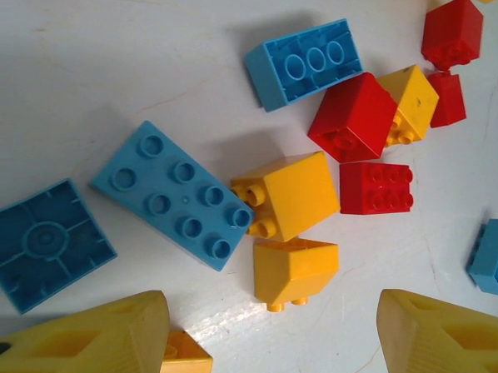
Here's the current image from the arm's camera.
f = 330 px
Input: If the big blue lego near (171, 194) rolls and bumps the yellow lego near (296, 270), does the yellow lego near (296, 270) get pushed left or right as the camera sees it?
Output: right
Input: If the column index for the big blue lego near (171, 194) were accidentally copied from the yellow lego near (296, 270), would it be too large or too small, with columns numbered left to right?
Output: too large
